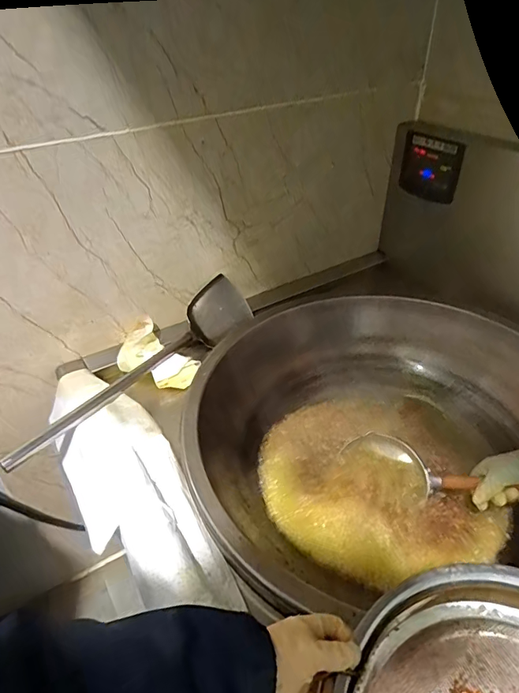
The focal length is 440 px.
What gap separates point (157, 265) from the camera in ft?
3.006

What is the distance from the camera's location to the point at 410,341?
41.02 inches

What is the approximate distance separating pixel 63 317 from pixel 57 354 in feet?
0.289

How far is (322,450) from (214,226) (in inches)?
20.57

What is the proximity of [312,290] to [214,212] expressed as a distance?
34.0 cm

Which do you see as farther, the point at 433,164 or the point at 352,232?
the point at 352,232

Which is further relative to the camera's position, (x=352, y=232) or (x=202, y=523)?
(x=352, y=232)

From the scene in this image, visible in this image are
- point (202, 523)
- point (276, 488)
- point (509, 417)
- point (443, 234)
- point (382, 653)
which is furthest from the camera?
point (443, 234)

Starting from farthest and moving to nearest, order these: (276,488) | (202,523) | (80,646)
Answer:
(276,488), (202,523), (80,646)

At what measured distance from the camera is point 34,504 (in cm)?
110.8

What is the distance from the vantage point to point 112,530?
2.269ft

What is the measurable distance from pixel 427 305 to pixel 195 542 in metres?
0.715

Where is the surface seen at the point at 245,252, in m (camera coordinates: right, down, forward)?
(-0.032, -0.215, 1.016)

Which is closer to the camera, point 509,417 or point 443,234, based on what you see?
point 509,417

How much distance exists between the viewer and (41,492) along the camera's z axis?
1.093 m

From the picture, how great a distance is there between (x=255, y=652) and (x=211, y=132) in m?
0.776

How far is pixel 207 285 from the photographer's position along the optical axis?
100.9 cm

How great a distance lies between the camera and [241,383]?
944mm

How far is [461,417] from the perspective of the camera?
0.994 meters

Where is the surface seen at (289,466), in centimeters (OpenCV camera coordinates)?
(5.9, 24.0, 87.8)

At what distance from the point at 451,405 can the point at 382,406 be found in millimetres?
152

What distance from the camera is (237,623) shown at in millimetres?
374

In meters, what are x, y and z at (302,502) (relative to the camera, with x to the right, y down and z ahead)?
(0.079, 0.286, 0.809)
